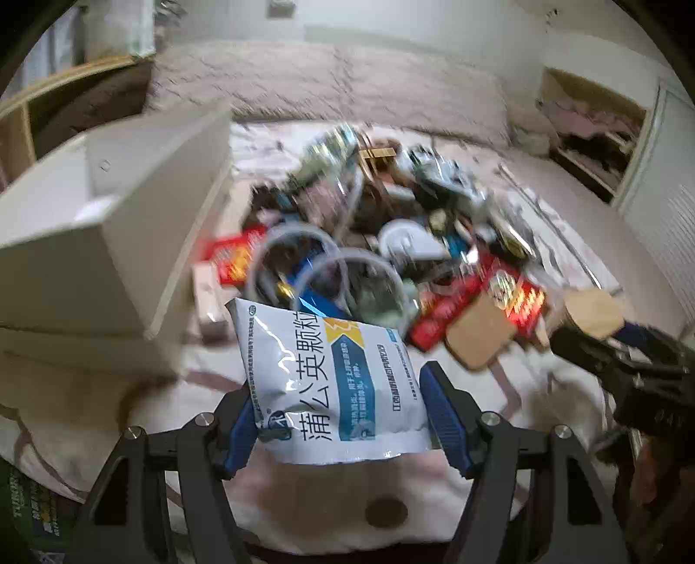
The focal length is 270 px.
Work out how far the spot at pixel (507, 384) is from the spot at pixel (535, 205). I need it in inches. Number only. 18.4
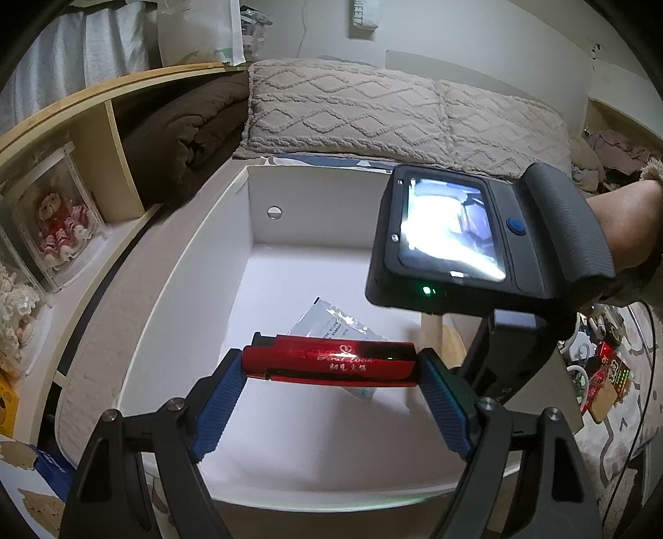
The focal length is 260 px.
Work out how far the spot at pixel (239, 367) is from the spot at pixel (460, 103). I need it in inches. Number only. 39.9
